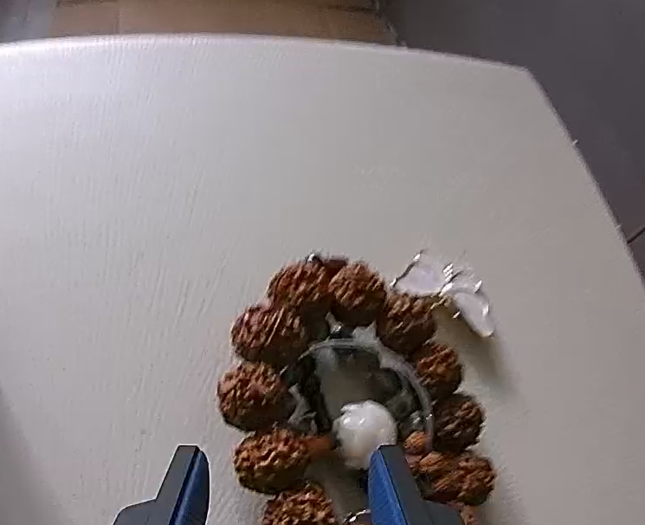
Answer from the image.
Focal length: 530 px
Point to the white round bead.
column 365, row 428
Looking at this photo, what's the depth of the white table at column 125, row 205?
about 173 mm
